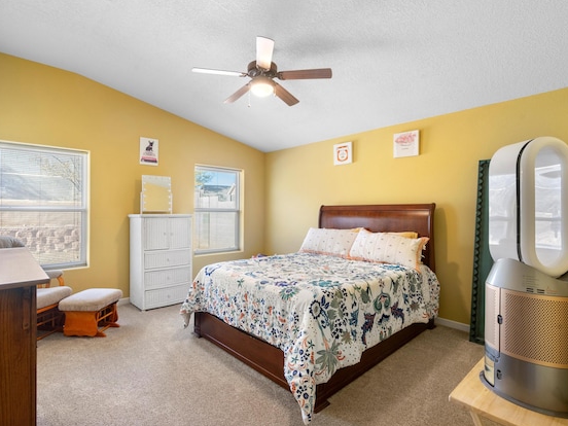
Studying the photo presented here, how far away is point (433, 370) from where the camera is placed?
240 centimetres

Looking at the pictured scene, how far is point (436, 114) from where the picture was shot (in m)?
3.43

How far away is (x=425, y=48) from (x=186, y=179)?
133 inches

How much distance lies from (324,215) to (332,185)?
46cm

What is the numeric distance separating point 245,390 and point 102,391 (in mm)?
1004

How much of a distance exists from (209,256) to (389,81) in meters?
3.47

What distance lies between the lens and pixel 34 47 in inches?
113

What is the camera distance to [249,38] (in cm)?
248

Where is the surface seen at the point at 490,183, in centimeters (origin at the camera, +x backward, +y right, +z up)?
(-119, 80, 11)

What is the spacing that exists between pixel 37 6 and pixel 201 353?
3.25m

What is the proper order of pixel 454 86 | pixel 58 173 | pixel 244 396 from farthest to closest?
pixel 58 173
pixel 454 86
pixel 244 396

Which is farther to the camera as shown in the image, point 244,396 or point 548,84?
point 548,84

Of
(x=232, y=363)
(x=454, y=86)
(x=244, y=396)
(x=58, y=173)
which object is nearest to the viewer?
(x=244, y=396)

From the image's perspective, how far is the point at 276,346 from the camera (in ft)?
6.91

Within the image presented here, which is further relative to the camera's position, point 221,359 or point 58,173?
point 58,173

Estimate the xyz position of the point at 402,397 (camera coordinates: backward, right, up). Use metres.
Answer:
(-2.05, 0.81, -1.26)

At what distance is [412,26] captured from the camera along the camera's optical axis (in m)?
2.18

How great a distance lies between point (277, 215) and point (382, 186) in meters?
2.00

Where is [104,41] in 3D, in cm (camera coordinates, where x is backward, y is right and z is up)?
(-274, -174, 165)

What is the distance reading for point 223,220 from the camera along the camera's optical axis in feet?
16.5

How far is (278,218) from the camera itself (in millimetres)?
5248

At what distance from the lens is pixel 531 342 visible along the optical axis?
98cm
